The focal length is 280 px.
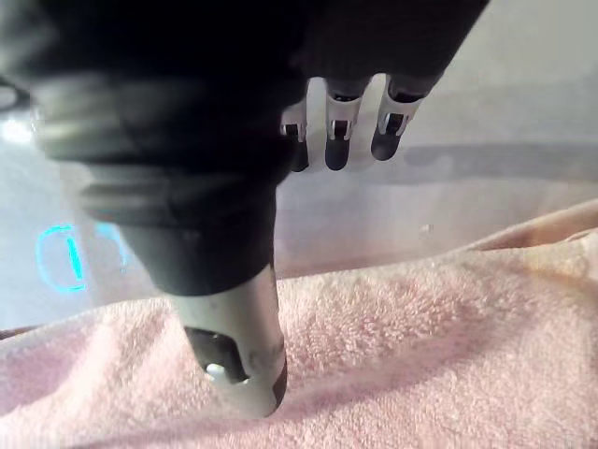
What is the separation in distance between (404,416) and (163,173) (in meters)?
0.15

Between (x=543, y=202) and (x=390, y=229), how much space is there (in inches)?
3.49

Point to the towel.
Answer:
(420, 317)

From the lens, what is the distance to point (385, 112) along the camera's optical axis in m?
0.14

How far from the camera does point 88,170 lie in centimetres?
5.0

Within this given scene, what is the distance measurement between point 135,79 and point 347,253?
0.474ft

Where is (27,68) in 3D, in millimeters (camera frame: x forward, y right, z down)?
(38, -37, -23)

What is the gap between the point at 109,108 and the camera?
4.2 cm

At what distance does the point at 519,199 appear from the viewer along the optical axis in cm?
16.2

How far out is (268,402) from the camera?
0.08 meters

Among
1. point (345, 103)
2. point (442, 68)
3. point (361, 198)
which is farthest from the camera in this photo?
point (361, 198)

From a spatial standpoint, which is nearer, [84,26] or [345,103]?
[84,26]

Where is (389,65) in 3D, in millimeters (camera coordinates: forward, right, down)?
(75, 26, -45)

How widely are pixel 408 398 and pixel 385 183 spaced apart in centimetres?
11.2

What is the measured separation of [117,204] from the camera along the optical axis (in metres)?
0.05

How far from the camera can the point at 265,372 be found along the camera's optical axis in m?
0.08

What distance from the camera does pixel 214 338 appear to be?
0.210 ft

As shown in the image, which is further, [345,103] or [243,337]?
[345,103]
